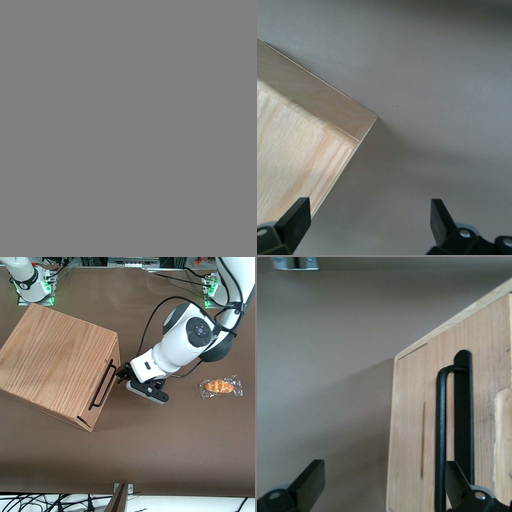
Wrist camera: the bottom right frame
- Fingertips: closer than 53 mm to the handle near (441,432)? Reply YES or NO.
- NO
